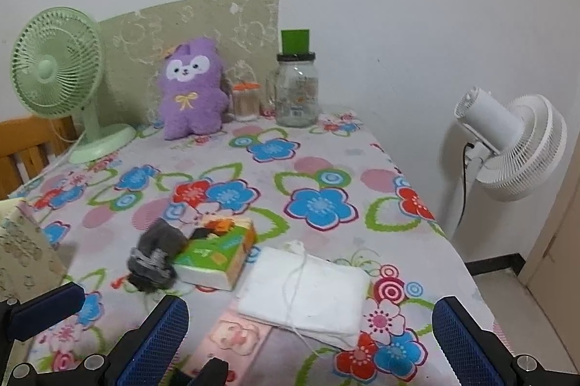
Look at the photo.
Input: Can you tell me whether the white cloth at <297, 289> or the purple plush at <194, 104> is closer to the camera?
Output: the white cloth
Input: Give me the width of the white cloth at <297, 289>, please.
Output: 0.085 metres
